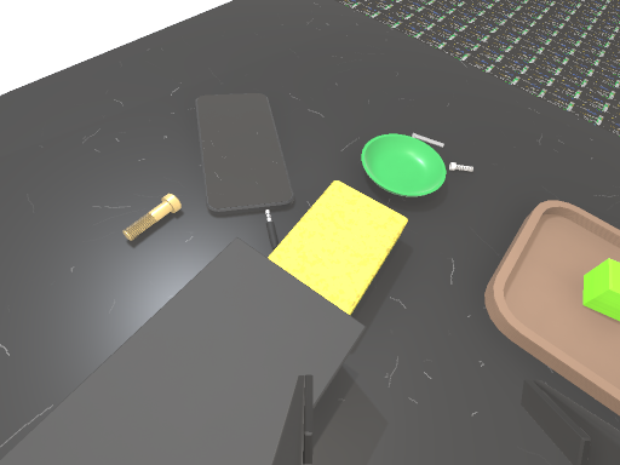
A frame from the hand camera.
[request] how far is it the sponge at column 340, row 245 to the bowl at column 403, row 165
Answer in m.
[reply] 0.142
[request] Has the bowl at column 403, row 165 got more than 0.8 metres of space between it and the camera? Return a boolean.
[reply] False
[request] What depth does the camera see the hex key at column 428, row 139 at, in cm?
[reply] 40.6
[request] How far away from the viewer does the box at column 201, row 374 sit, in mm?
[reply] 179
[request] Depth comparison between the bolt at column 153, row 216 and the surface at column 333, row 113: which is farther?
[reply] surface at column 333, row 113
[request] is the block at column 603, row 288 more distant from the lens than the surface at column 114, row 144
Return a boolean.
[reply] False
